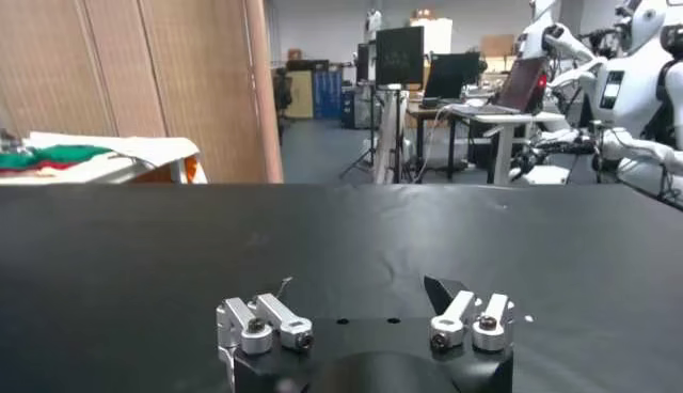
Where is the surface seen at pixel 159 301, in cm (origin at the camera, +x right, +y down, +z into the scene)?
(-18.3, 10.2, 34.3)

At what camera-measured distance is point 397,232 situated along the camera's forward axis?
1.570ft

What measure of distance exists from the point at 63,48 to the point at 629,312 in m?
2.590

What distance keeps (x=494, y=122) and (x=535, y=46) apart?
1.554 metres

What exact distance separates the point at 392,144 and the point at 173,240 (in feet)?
7.333

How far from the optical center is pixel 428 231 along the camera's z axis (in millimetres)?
479

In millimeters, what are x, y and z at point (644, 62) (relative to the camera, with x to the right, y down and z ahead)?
(1271, -575, 1476)

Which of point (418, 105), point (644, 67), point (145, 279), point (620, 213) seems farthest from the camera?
point (418, 105)

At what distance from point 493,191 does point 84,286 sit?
608 mm

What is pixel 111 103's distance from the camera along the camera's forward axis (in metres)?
2.036

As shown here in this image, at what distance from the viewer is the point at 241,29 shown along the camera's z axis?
1891 millimetres

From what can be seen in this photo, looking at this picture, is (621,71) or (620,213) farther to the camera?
(621,71)

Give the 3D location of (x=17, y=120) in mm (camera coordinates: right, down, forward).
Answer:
(-1817, -430, 1925)

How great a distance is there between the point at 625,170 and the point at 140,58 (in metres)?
2.396

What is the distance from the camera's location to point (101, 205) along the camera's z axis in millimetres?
625

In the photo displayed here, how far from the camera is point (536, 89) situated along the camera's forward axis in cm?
156.6

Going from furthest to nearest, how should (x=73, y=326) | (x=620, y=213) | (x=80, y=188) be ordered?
(x=80, y=188) > (x=620, y=213) > (x=73, y=326)

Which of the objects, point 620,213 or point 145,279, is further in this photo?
point 620,213

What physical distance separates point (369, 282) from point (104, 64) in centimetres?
226.9

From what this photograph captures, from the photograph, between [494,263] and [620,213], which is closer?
[494,263]

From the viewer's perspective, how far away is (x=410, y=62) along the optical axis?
216.7cm

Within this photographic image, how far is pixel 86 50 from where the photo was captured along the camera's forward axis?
1958 mm

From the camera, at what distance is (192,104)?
1.880 metres
